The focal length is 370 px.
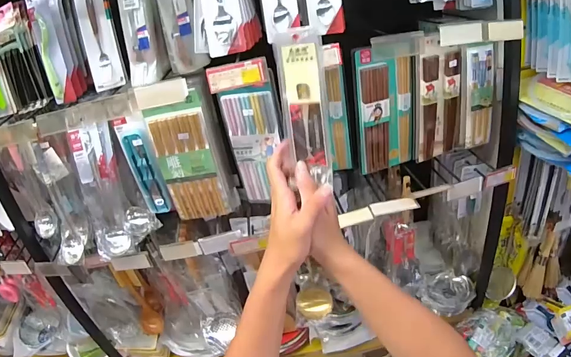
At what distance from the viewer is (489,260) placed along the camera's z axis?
3.103ft

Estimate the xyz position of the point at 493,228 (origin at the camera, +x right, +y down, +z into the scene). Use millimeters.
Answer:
(557, 153, 887)

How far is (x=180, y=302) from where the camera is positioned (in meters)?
0.97

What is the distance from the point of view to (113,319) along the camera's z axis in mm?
1028

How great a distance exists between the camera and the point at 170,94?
0.59 meters

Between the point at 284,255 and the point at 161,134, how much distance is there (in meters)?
0.39

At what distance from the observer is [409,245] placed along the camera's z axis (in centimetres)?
101.4

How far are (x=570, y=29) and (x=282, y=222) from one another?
28.47 inches

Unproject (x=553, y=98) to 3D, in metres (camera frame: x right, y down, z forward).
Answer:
(0.587, -0.155, 0.640)

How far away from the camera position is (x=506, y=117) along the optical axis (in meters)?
0.71

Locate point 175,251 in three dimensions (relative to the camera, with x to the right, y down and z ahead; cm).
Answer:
(-24.7, 16.8, 79.9)

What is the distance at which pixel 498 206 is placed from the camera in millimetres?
848

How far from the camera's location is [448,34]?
57.8 centimetres

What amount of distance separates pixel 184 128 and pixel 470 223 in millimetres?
805

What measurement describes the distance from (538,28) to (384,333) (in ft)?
2.50

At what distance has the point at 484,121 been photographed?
0.78m

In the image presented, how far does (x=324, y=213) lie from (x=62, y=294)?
83.5cm
